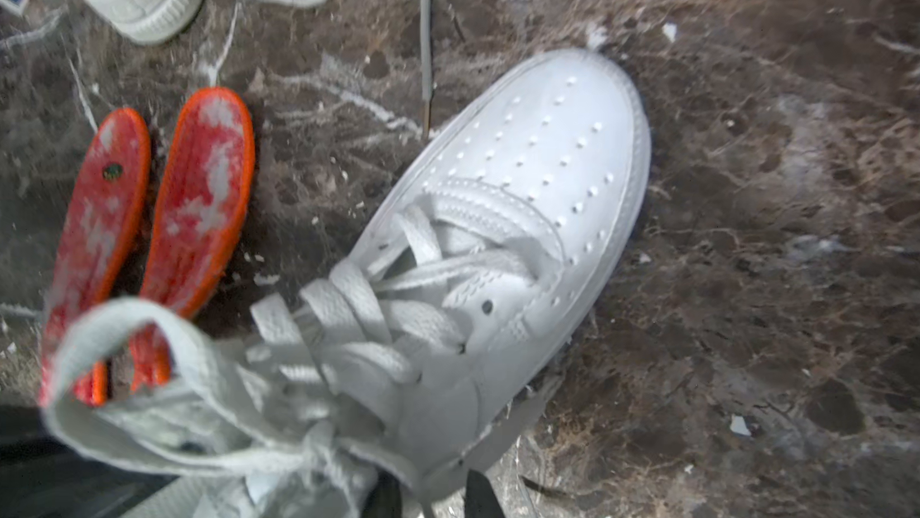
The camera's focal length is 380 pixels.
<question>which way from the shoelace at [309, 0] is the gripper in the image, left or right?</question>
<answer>Right</answer>
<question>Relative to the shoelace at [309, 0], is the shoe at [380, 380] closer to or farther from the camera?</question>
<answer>Closer</answer>
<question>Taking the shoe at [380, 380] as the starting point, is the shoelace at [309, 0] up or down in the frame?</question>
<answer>Up</answer>
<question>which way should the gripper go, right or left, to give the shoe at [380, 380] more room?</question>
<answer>Right</answer>
